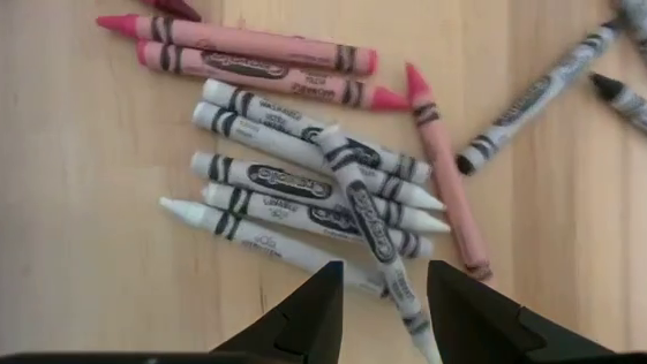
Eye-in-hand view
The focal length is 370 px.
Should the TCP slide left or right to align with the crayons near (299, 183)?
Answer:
left
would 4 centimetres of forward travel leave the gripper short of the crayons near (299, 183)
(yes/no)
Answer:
no
